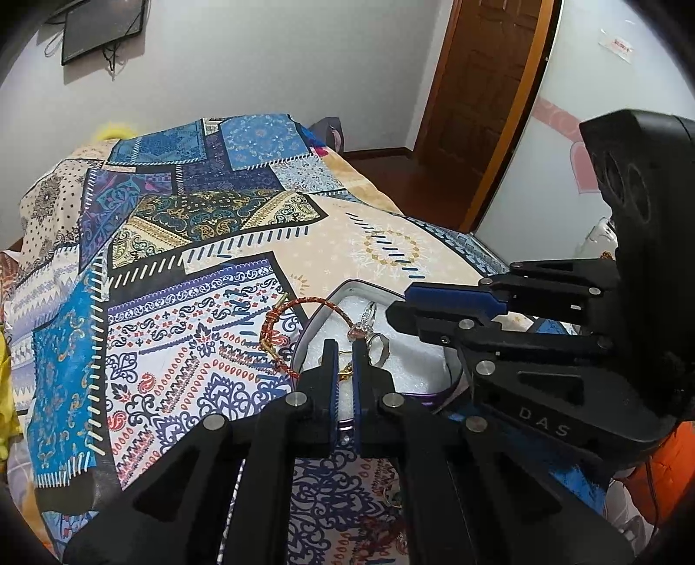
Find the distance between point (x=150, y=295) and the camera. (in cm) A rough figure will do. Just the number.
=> 18
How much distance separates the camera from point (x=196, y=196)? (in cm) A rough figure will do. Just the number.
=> 27
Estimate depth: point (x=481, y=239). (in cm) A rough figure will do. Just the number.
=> 119
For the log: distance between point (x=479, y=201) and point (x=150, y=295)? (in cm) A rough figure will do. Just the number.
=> 124
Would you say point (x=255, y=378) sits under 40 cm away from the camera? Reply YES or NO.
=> YES.
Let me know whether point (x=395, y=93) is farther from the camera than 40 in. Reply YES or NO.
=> YES.
